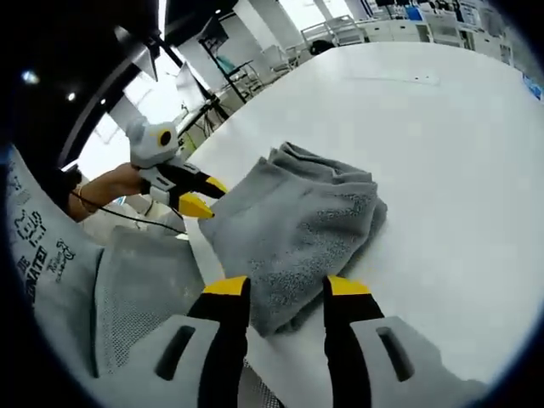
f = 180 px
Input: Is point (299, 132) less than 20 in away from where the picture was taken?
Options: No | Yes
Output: Yes
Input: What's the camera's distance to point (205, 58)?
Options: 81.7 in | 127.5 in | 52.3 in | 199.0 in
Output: 127.5 in
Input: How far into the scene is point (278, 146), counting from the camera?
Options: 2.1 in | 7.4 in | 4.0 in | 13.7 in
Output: 13.7 in
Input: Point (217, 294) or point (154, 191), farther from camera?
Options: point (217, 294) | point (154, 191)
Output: point (154, 191)
